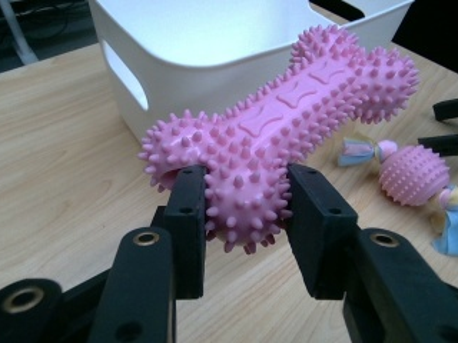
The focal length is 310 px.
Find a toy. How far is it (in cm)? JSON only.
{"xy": [415, 176], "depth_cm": 27.2}
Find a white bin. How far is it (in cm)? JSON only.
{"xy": [196, 52], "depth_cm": 38.1}
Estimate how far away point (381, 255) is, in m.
0.064
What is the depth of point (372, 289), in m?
0.061
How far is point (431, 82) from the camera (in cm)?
45.0
